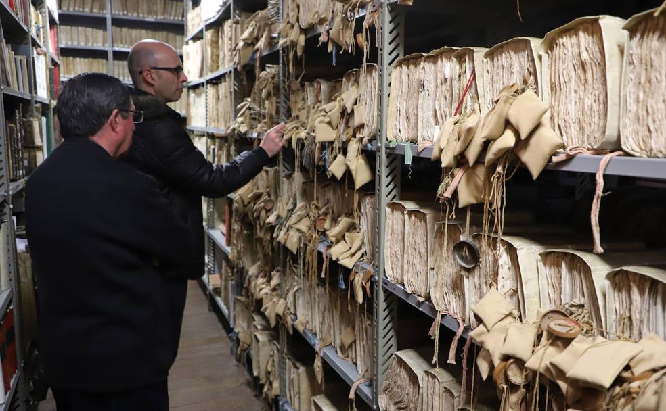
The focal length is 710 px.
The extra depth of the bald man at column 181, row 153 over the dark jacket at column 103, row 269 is 48 centimeters.
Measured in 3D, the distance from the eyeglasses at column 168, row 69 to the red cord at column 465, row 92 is 138 centimeters.
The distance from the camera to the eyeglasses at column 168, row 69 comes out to 268 centimeters.
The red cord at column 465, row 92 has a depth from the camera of 170 centimeters.
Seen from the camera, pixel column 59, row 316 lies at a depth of 204 centimeters.
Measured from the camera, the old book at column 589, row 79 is 145 centimeters away.
